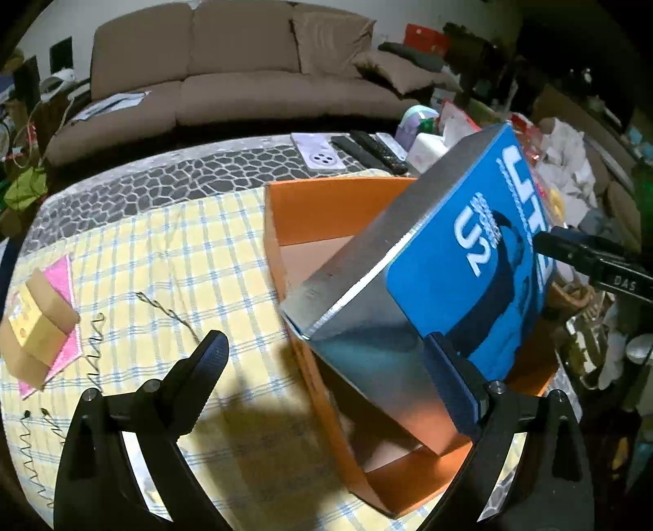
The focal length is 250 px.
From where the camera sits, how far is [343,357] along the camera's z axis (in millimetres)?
100

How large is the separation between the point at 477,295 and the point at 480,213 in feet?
0.154

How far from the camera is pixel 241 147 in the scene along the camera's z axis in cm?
46.2

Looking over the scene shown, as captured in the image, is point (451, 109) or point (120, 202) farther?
point (451, 109)

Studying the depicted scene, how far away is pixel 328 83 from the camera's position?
3.326 ft

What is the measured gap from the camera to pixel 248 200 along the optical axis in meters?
0.360

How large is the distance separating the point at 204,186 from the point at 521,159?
42.3 centimetres

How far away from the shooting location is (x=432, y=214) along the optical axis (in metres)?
0.110

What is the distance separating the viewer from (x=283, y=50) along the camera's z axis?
105.3cm

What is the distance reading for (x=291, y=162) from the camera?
453 millimetres

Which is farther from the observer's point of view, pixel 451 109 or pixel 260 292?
pixel 451 109

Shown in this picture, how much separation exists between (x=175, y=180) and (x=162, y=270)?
7.81 inches

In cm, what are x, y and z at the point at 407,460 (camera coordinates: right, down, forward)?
(7.8, 18.5, 17.3)

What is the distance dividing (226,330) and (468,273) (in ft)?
0.720

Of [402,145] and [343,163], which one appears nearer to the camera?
[343,163]

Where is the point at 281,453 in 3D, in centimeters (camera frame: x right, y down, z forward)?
(-3.7, 16.5, 17.2)

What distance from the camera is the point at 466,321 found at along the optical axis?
123 mm
